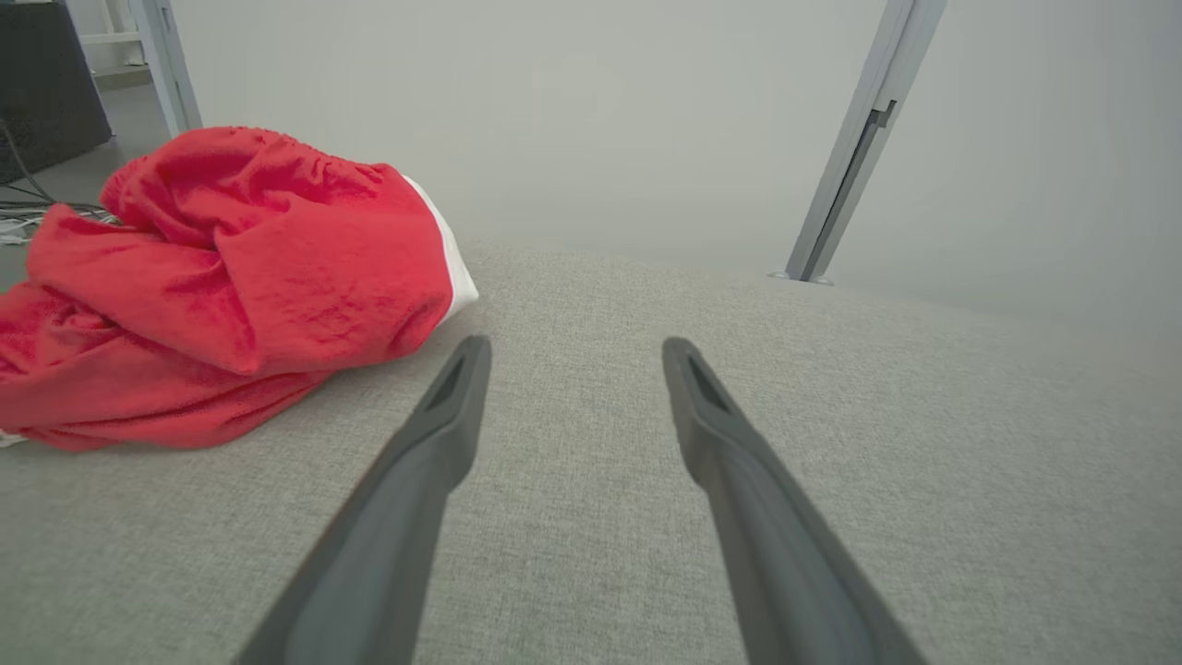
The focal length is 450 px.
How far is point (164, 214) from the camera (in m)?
0.20
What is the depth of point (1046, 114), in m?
0.55
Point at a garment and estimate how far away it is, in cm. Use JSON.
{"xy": [223, 276], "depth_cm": 19.2}
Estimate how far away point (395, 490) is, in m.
0.07
